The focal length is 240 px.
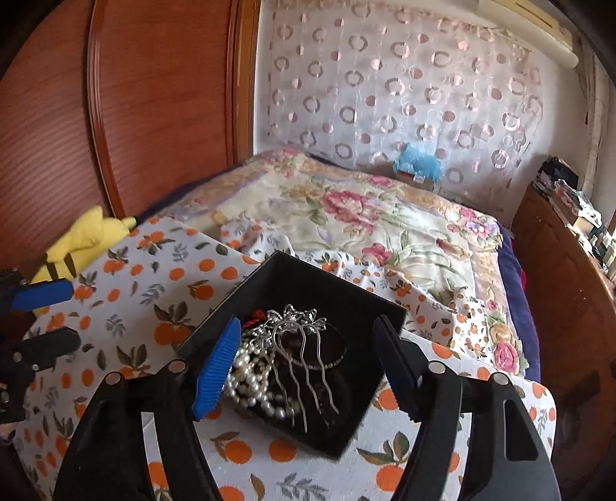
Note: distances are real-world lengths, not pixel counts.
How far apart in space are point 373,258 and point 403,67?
1569 millimetres

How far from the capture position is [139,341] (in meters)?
0.19

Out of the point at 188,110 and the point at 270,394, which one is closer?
the point at 270,394

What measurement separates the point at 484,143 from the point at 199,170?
6.358 feet

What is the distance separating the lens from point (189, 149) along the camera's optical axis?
902 millimetres

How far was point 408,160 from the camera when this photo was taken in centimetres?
162.6

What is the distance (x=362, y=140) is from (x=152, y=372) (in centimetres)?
197.7

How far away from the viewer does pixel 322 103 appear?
163.7cm

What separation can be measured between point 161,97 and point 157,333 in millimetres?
918

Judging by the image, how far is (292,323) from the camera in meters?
0.19

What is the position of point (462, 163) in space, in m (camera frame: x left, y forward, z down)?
(-1.214, 1.446, -0.752)

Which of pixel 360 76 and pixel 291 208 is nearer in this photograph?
pixel 291 208

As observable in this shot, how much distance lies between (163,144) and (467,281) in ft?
4.16

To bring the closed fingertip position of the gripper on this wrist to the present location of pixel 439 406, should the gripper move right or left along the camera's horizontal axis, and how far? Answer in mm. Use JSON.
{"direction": "right", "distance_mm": 39}

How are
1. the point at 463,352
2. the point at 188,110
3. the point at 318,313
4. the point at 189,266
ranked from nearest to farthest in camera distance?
the point at 318,313 < the point at 189,266 < the point at 463,352 < the point at 188,110

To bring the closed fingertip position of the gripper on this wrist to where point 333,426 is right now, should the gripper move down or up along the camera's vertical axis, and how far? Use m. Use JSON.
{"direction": "down", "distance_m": 0.077}

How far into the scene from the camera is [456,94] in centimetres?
115.7

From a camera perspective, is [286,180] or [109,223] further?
[286,180]

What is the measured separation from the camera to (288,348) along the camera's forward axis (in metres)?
0.18

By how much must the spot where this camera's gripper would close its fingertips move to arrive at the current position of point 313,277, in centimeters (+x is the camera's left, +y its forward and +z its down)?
(-0.5, 7.6, -2.1)

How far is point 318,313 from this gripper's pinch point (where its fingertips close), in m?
0.09

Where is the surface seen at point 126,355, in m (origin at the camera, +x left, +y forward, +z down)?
(0.184, 0.176, 0.097)

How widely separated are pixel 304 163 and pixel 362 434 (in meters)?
1.28

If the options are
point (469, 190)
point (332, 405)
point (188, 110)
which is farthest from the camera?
point (469, 190)

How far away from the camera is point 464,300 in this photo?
21.46 inches

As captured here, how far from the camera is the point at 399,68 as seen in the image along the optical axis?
122.3 cm

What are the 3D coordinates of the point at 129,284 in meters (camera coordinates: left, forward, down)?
(0.226, 0.240, 0.031)
